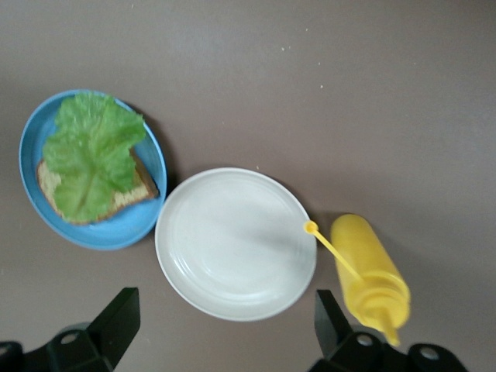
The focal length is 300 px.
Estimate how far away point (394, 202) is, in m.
0.346
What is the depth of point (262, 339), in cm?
41.9
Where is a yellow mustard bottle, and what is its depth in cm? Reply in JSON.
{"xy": [371, 270], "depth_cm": 23.1}
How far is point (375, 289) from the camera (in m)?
0.217
